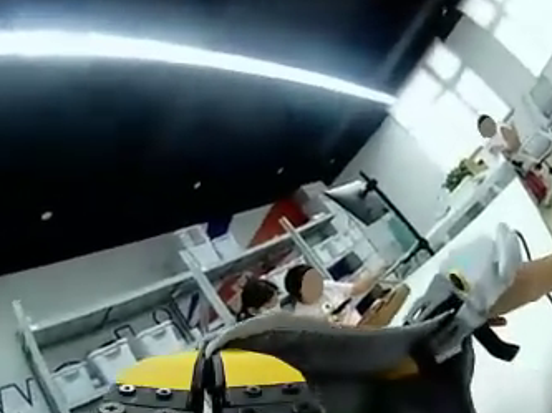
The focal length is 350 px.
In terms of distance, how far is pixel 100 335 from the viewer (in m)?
2.46

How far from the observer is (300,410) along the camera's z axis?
0.07 meters

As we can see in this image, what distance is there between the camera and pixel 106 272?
303.9 centimetres

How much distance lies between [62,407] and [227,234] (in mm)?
2347

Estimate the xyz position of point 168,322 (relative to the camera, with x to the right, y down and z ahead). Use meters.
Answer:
(-0.786, 0.888, 2.470)

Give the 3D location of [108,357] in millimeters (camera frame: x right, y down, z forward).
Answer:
(-1058, 1019, 1976)

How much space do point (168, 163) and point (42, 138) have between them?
4.055ft

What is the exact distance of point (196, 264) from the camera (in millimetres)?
2919

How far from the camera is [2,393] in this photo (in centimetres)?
171.8

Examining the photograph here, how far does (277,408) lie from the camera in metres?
0.07

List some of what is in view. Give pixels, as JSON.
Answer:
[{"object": "towel", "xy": [420, 405]}]

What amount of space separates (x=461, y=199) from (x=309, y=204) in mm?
2404

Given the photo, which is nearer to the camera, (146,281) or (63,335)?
(63,335)

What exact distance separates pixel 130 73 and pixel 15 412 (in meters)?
2.64

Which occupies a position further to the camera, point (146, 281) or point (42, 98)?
point (146, 281)

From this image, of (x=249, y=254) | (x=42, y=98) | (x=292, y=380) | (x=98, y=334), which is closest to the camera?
(x=292, y=380)

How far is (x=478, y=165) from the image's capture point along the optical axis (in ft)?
11.28

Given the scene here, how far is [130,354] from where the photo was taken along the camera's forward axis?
81.50 inches
